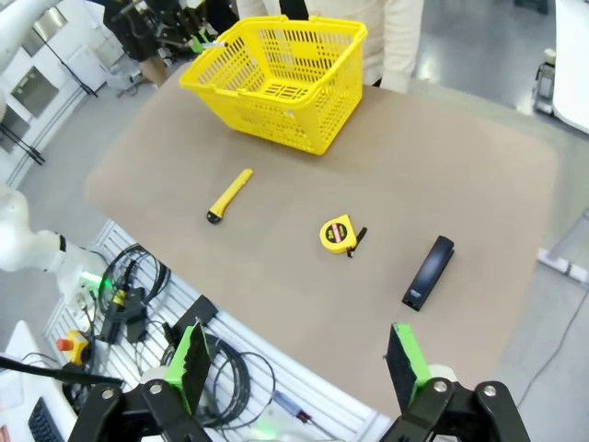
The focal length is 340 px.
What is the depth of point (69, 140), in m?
3.061
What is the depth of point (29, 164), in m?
3.213
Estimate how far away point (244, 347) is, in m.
0.649
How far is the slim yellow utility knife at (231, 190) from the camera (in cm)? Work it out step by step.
Real size ≈ 14.1 cm
Edges: (210, 222), (246, 170)
Apparent size = √((246 - 210)² + (222 - 170)²) = 63 px
Distance from the camera = focal length × real size / apparent size = 340 × 14.1 / 63 = 76.1 cm
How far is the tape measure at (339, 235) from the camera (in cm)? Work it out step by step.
Real size ≈ 6.4 cm
Edges: (331, 252), (349, 219)
Apparent size = √((349 - 331)² + (252 - 219)²) = 38 px
Distance from the camera = focal length × real size / apparent size = 340 × 6.4 / 38 = 57.3 cm
